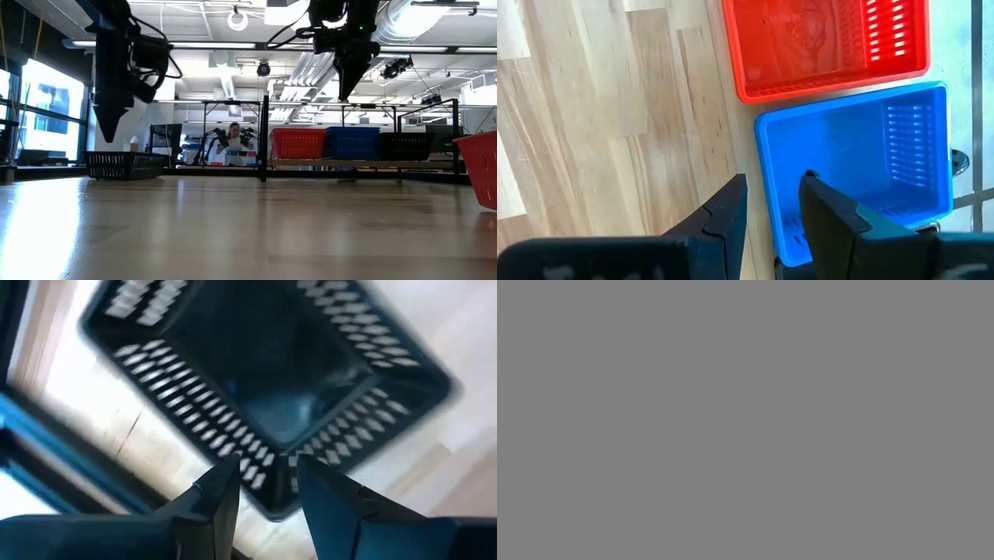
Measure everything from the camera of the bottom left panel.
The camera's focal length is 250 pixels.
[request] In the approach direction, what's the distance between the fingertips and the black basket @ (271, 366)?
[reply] around 8 centimeters
